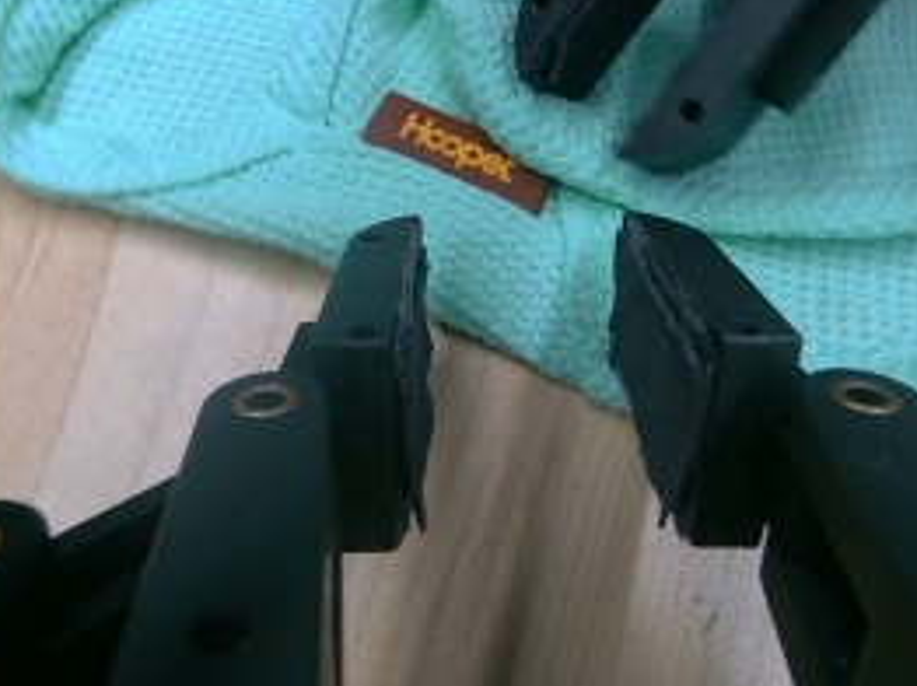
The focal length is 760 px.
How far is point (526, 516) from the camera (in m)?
0.103
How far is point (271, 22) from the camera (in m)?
0.138
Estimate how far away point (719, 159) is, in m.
0.123
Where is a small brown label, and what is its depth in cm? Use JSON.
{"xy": [411, 127], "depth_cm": 12.2}
